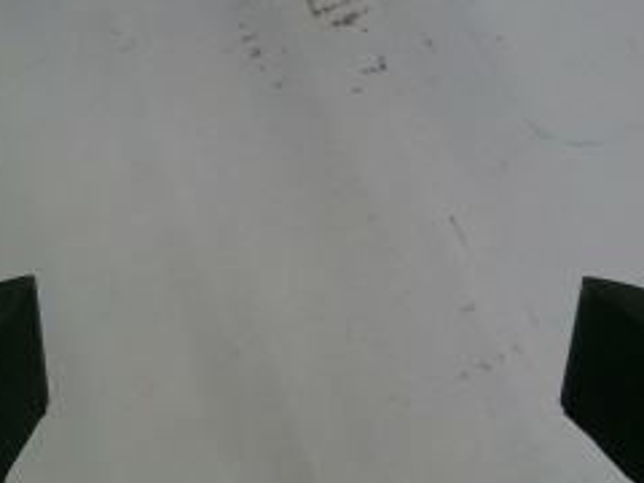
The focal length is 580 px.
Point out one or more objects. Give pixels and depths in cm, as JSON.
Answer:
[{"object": "bare white sheet", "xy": [326, 280], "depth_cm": 27.8}]

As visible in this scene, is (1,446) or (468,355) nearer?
(1,446)

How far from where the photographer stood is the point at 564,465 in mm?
268

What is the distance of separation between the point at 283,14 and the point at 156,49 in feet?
0.234

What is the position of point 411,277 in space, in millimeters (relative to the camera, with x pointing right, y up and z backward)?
(42, -18, -285)

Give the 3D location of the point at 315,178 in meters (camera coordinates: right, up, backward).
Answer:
(-0.004, 0.031, -0.294)

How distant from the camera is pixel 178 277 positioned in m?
0.268

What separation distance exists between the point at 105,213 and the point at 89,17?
11.3cm

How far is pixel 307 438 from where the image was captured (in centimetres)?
25.4

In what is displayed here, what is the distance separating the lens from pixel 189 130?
0.959 ft

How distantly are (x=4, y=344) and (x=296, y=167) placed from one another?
228 millimetres

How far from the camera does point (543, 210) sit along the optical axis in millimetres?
307

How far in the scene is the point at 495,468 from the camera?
26.2cm

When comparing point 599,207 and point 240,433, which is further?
point 599,207

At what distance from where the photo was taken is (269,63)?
311 mm

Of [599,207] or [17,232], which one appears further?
[599,207]

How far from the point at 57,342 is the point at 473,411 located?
19.1 centimetres

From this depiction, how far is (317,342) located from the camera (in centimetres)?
26.8
